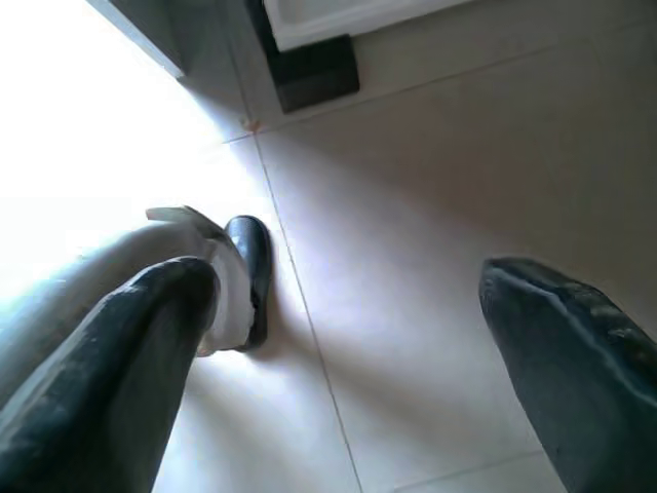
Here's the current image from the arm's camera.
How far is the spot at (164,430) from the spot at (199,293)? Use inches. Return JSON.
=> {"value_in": 1.1}
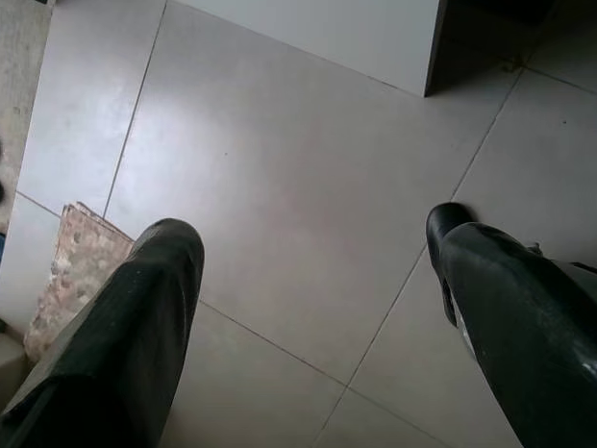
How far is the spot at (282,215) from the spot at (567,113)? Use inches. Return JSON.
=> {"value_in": 18.0}
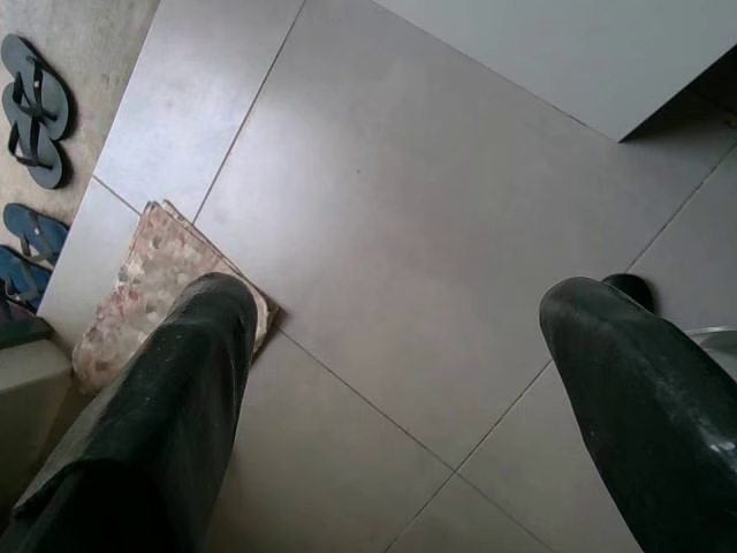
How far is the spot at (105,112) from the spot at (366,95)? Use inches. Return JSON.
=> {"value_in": 21.9}
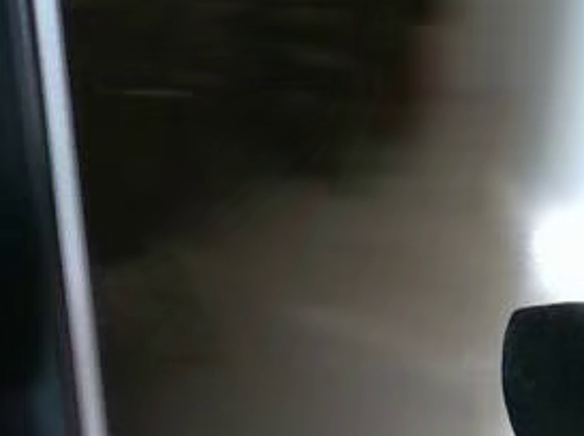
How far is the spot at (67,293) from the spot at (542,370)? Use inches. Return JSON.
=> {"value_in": 2.2}
